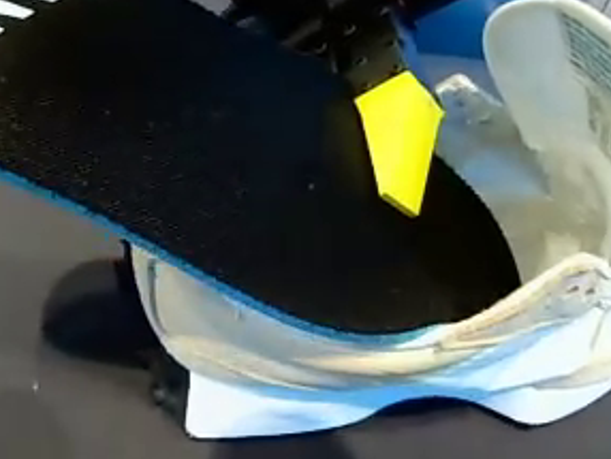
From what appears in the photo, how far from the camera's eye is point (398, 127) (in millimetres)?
129

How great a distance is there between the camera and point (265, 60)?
0.112 metres

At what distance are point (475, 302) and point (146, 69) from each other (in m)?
0.116

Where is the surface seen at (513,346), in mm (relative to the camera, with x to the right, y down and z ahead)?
(68, 37, 133)

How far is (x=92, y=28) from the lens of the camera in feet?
0.256

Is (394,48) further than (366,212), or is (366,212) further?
(394,48)

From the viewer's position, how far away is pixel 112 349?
0.645 feet

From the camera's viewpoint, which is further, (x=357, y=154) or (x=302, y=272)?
(x=357, y=154)

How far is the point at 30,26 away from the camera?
0.226 ft

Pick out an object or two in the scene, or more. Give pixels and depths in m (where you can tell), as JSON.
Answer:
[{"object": "insole", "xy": [137, 109], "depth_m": 0.080}, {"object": "shoe", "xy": [520, 344]}]

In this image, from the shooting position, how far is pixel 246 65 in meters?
0.107

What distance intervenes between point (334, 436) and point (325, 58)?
15.4 centimetres

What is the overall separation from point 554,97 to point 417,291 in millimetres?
82

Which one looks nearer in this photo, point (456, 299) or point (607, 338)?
point (456, 299)

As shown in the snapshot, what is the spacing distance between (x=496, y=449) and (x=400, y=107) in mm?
156

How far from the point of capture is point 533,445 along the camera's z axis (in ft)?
0.580

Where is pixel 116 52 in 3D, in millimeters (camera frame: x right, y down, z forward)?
(-38, -37, 80)

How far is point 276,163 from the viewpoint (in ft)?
0.332
